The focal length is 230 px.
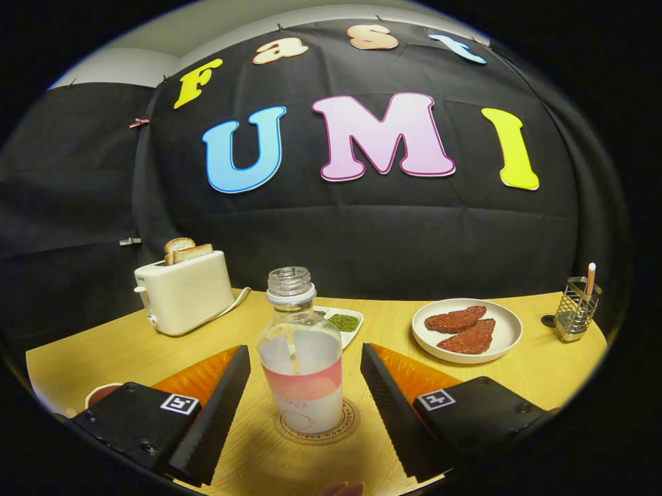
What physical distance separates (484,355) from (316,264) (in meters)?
0.47

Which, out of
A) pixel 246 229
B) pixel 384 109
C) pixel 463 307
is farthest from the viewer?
pixel 246 229

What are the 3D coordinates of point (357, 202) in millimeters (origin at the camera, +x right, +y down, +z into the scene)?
(65, -125, 535)

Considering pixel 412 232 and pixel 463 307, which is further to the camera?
pixel 412 232

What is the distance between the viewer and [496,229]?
1.488 ft

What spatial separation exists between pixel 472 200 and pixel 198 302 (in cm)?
68.2

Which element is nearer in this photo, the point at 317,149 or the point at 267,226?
the point at 317,149

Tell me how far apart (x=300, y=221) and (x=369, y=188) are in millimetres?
203

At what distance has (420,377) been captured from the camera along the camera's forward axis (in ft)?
0.30

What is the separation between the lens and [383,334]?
0.31 metres

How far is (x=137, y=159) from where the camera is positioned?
714 millimetres

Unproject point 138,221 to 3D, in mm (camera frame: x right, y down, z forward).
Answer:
(-871, -154, 749)

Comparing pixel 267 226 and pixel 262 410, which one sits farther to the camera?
pixel 267 226

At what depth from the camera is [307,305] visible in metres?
0.13

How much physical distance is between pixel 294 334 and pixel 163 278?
1.173 ft

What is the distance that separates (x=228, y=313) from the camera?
487 millimetres

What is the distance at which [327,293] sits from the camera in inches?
23.34

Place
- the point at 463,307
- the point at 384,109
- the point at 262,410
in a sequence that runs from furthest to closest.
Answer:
1. the point at 384,109
2. the point at 463,307
3. the point at 262,410

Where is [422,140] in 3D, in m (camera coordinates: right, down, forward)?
(0.232, -0.305, 0.467)

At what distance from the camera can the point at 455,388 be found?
0.07m

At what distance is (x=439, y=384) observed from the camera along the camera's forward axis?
8.2cm

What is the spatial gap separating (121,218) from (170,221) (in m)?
0.29

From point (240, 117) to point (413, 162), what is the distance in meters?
0.56
